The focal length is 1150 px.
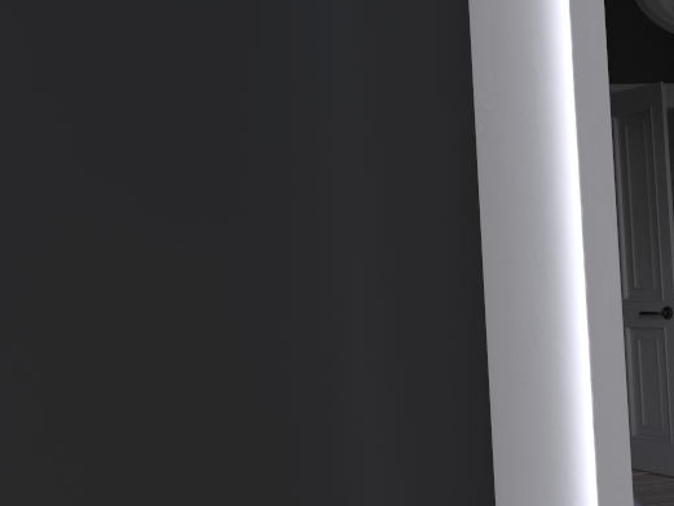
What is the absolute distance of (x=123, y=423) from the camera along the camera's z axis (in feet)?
3.61

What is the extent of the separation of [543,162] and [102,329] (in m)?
0.44

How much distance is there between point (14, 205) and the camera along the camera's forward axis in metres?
1.09

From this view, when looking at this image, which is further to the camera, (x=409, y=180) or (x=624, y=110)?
(x=624, y=110)

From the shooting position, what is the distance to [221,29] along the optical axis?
3.69 feet

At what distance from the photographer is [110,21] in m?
1.11

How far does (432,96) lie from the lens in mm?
1159

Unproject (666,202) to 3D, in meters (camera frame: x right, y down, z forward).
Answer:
(1.97, -0.30, 6.72)

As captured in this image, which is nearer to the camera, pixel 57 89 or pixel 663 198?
pixel 57 89

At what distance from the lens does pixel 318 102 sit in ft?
3.73

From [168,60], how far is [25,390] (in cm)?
33

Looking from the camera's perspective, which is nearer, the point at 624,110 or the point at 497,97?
the point at 497,97

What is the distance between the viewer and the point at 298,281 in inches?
44.6

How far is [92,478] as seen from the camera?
1095 mm

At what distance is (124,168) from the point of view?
111cm

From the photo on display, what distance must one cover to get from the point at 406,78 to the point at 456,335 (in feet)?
0.87

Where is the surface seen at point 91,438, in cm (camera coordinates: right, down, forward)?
(-23, 17, 110)

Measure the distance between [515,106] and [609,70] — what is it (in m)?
7.03

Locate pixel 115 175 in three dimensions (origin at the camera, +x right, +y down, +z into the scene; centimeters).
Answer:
(-21, -7, 110)

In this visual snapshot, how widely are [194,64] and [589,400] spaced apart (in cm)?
50

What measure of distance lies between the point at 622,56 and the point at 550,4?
23.5 feet
